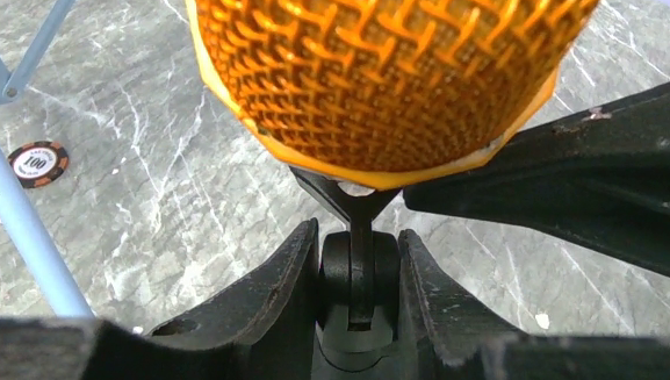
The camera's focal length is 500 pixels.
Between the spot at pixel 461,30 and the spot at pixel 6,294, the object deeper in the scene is the spot at pixel 6,294.
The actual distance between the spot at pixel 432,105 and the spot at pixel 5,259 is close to 34cm.
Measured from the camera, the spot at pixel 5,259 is 32cm away.
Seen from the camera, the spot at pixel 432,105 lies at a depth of 7cm.
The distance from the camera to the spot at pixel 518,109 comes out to 8cm.
